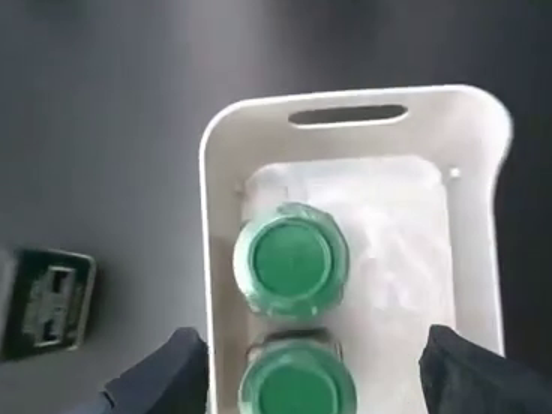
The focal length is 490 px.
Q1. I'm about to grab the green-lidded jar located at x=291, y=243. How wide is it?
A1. 0.044 m

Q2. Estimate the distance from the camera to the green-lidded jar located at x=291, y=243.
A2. 0.187 m

